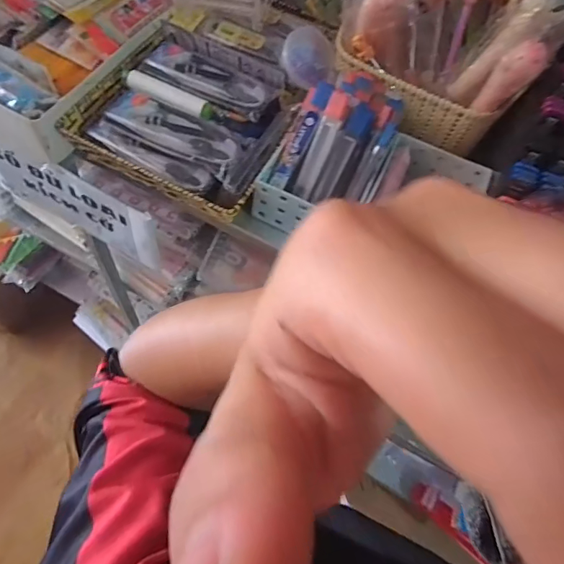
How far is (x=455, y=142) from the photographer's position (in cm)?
45.6

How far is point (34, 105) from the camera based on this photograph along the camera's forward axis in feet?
1.293

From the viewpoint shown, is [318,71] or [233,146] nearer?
[233,146]

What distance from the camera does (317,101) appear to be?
0.401 metres

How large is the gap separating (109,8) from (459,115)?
1.322 ft

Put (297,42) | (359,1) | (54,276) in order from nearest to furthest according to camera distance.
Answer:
(359,1) < (297,42) < (54,276)

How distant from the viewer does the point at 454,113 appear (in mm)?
424

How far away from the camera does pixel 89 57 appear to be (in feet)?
1.477

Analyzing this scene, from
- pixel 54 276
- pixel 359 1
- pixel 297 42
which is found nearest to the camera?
pixel 359 1

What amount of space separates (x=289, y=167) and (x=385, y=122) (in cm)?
10.4

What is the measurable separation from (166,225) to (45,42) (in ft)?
0.850

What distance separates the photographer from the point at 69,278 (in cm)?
120.6

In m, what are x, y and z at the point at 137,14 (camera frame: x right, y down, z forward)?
(-0.170, -0.316, 0.462)

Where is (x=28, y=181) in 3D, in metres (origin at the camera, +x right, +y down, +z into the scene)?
(-0.330, -0.133, 0.531)

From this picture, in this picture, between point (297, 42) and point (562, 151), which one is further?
point (297, 42)

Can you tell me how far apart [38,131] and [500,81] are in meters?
0.439

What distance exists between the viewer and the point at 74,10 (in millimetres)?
434

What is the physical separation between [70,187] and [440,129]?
42.5cm

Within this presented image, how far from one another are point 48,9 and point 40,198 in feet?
0.775

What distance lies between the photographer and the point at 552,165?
39.3cm

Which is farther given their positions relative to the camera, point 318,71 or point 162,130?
point 318,71

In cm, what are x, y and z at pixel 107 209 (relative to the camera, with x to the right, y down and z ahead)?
(-20.9, -8.9, 49.8)

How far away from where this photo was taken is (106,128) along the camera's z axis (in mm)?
413
